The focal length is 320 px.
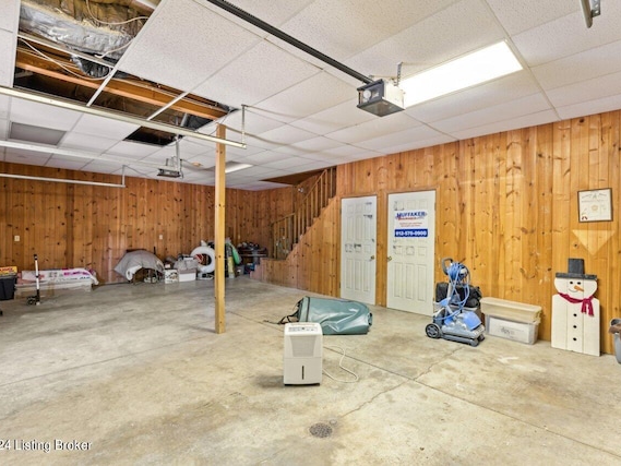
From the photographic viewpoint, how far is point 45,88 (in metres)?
3.66

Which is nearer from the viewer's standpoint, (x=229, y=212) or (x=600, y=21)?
(x=600, y=21)

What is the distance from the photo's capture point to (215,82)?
3.05m

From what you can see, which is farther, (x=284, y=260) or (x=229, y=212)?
(x=229, y=212)

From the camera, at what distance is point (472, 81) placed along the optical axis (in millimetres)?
2928

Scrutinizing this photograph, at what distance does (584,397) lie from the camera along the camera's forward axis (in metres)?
2.57

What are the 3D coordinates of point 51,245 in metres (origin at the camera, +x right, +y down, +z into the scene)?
(-5.87, 0.27, 7.36)

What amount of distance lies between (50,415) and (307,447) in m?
1.96

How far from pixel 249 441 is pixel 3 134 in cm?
570

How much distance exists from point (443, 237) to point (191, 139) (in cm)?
431

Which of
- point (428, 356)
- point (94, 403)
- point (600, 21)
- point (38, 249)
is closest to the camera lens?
point (600, 21)

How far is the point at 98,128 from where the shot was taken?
4513 millimetres

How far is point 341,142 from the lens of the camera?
4979 mm

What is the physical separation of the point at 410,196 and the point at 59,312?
621 cm

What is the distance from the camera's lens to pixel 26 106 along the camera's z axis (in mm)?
3749

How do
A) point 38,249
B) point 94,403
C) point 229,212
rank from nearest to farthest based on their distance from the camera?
point 94,403 < point 38,249 < point 229,212

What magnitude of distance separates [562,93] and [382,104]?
2.11 meters

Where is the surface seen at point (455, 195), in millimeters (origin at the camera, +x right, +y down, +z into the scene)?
(2281, -581, 4868)

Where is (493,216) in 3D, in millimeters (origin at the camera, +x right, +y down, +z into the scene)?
(2660, -237, 4481)

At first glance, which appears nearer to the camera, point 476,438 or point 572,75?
point 476,438

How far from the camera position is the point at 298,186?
9289 mm

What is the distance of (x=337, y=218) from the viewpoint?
6.58 m

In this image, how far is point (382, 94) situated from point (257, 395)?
265cm
